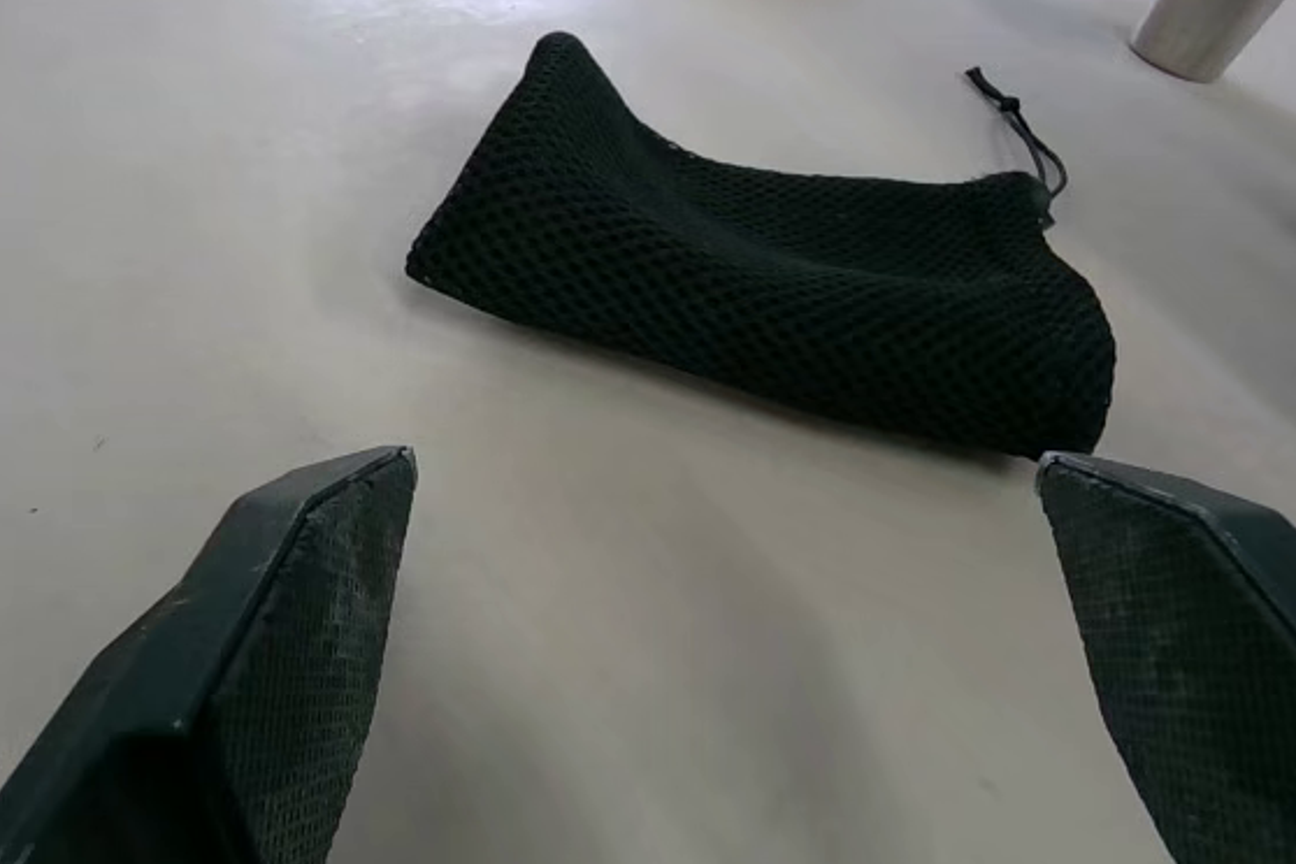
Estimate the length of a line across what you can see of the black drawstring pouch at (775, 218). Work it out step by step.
Actual span: about 13.1 cm
Edges: (469, 156), (1086, 282)
Span in pixels = sqrt((1086 - 469)^2 + (282 - 156)^2) = 630 px
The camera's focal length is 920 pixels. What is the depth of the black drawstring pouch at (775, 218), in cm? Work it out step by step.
Depth = focal length * actual span / span in pixels = 920 * 13.1 / 630 = 19.1 cm
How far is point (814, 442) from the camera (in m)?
0.174
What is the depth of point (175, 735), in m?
0.057
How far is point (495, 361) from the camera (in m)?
0.172
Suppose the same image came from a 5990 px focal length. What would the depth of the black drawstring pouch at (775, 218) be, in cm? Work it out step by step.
Depth = focal length * actual span / span in pixels = 5990 * 13.1 / 630 = 124.6 cm
